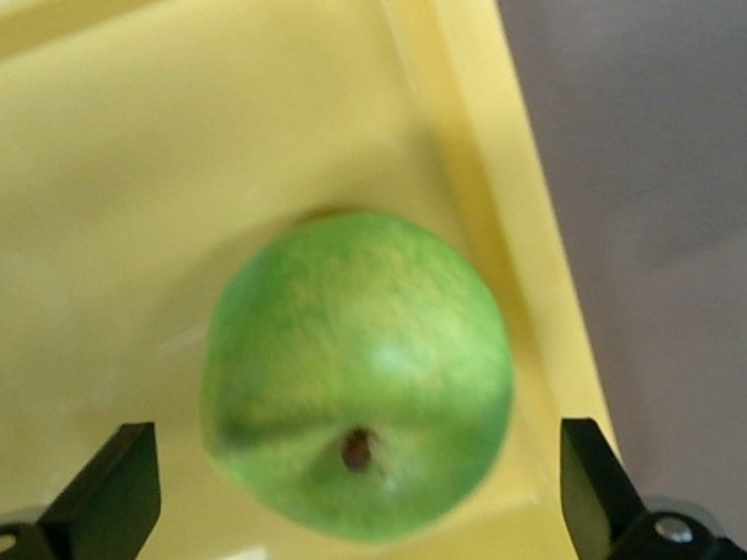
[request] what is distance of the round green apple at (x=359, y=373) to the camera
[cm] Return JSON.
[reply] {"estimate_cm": 15.1}
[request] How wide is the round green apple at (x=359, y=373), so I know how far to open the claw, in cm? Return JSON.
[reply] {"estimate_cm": 7.9}
